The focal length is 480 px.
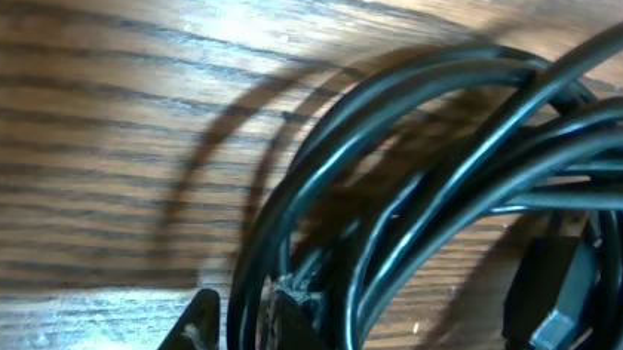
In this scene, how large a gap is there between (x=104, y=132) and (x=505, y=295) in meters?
0.119

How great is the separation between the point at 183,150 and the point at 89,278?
32 mm

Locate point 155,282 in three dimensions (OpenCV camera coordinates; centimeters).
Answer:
(-3.3, 2.3, 9.9)

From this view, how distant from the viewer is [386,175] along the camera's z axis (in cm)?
11.3

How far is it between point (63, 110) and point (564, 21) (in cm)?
11.3

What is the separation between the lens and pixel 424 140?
11.3cm

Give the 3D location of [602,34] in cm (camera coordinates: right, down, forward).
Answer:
(6.4, -3.1, 11.4)

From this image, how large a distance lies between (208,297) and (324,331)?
3.0cm

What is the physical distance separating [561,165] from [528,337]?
1.73 inches

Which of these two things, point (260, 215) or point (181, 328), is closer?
point (181, 328)

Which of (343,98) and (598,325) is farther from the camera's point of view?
(598,325)

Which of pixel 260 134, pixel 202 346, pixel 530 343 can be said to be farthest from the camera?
pixel 530 343

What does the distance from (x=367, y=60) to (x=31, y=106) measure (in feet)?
0.214

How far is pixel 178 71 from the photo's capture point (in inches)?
3.38

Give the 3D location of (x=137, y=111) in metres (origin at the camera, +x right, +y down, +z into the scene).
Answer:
(-0.032, -0.012, 0.085)

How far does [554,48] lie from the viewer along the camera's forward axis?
0.121 metres

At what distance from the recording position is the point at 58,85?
78 millimetres

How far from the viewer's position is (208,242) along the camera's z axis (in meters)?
0.101

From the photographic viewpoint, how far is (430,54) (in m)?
0.106

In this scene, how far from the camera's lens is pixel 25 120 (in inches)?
3.06

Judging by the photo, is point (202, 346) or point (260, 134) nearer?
point (202, 346)

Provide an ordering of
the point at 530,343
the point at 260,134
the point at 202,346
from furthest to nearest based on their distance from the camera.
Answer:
1. the point at 530,343
2. the point at 260,134
3. the point at 202,346

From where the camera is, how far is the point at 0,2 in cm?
7.0
